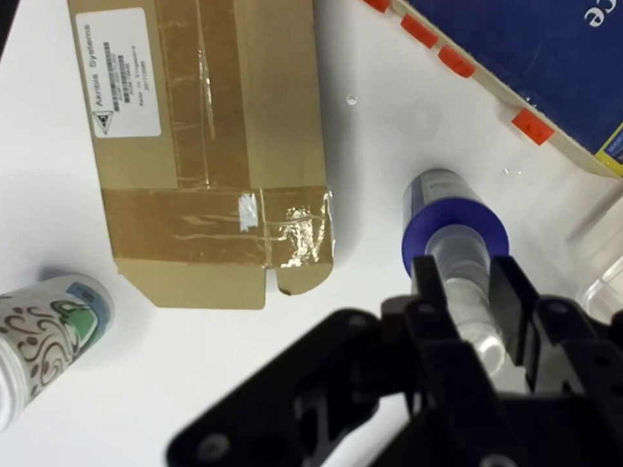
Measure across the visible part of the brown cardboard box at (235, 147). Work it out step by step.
Real size ~ 15.1 cm
Endpoints: (97, 160), (322, 140)
Size in the image = sqrt((322 - 97)**2 + (160 - 140)**2) = 226 px
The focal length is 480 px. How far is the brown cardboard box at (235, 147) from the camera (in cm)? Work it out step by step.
Distance = focal length * real size / size in the image = 480 * 15.1 / 226 = 32.1 cm
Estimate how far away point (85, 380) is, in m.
0.408
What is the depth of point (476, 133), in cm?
34.8
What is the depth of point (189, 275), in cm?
32.3
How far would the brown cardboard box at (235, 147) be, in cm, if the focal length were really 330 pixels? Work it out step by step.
Distance = focal length * real size / size in the image = 330 * 15.1 / 226 = 22.0 cm
